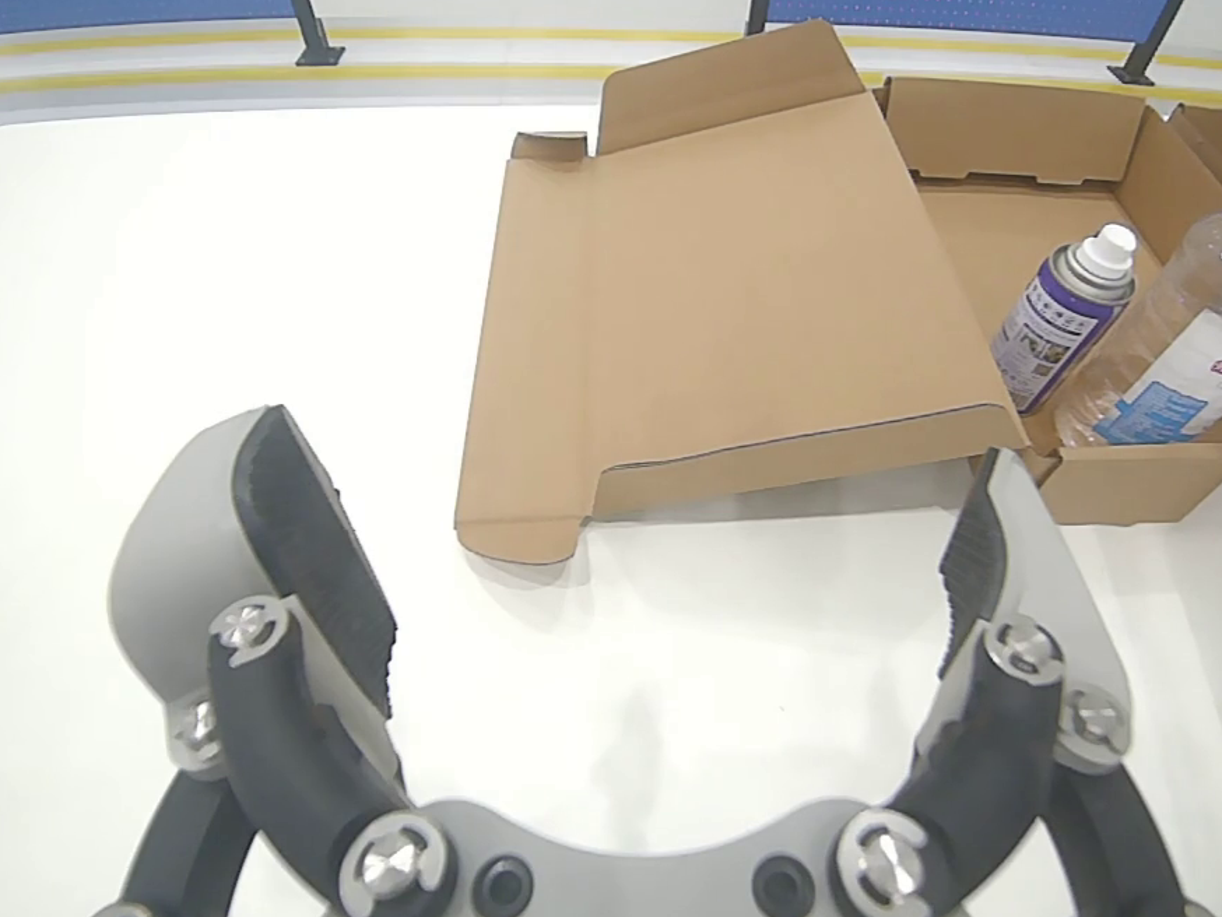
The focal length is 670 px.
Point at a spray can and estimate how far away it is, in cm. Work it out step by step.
Position in the image: (1081, 287)
Endpoints: (1030, 283), (1098, 339)
Apparent span = √((1098 - 1030)² + (339 - 283)²) = 88 px
Real span ≈ 4.4 cm
Depth = focal length · real span / apparent span = 670 · 4.4 / 88 = 33.5 cm
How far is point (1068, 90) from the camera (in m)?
0.469
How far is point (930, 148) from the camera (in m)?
0.490
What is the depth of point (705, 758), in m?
0.274
